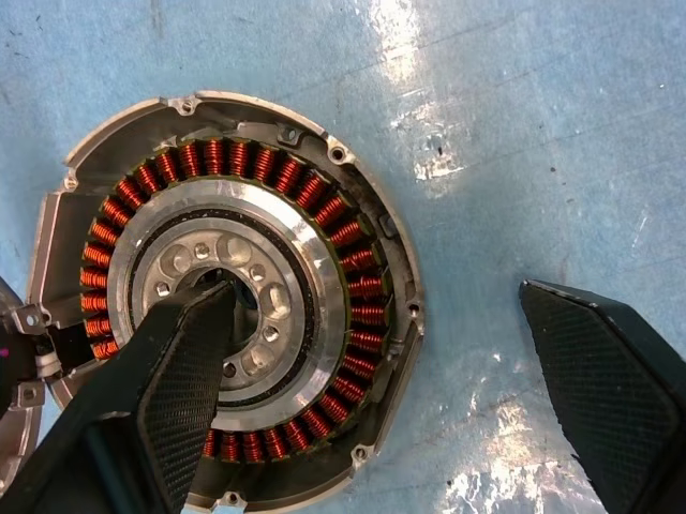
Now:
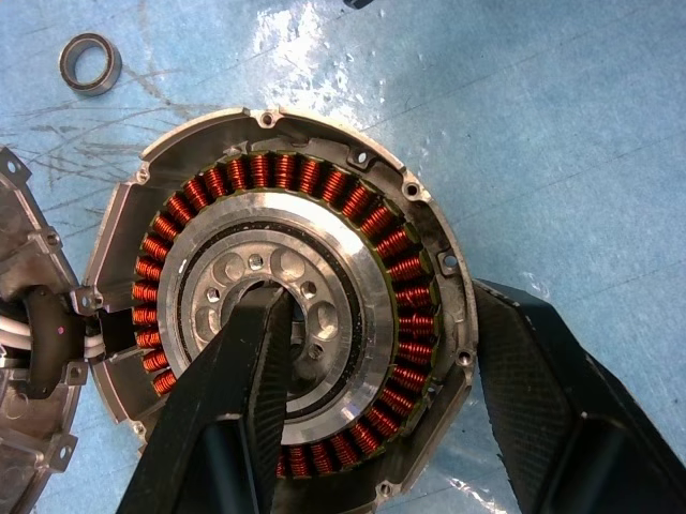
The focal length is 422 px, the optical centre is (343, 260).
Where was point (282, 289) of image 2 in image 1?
moved
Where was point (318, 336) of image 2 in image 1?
moved
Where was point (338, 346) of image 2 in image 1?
moved
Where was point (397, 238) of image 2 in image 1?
moved
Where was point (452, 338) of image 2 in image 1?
moved
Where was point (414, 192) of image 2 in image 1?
moved
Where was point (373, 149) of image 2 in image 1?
moved
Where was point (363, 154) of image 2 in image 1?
moved
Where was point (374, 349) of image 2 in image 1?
moved
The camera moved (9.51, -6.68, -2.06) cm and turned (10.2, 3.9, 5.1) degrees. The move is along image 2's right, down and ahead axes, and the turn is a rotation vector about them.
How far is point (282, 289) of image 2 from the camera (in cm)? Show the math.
Match in image 1: it moved, so can't triangulate
Depth ≈ 9.5 cm
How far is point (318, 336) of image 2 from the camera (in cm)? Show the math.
Match in image 1: it moved, so can't triangulate
Depth ≈ 9.5 cm
